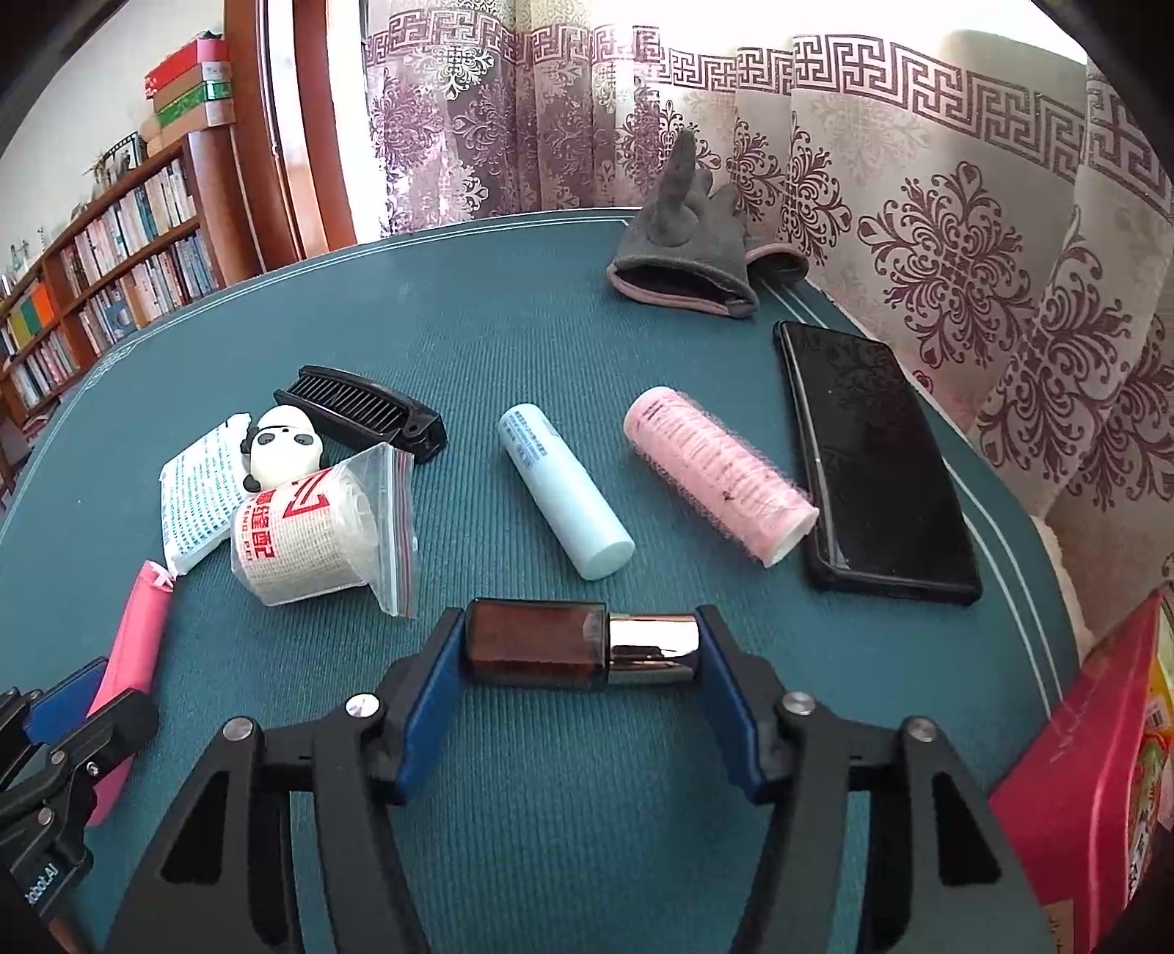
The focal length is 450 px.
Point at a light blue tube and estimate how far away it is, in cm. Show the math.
Location: (564, 493)
Edges: (537, 506), (588, 474)
Apparent size = sqrt((588 - 537)^2 + (506 - 474)^2) = 60 px
True size ≈ 1.8 cm
Depth = focal length * true size / apparent size = 450 * 1.8 / 60 = 13.5 cm
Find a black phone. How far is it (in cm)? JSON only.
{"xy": [873, 454], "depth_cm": 15.4}
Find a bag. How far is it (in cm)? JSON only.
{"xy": [315, 539], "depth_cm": 10.8}
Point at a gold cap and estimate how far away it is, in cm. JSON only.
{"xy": [654, 649], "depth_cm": 10.3}
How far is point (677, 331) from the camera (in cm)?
22.3
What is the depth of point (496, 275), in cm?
27.4
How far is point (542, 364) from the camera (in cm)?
20.5
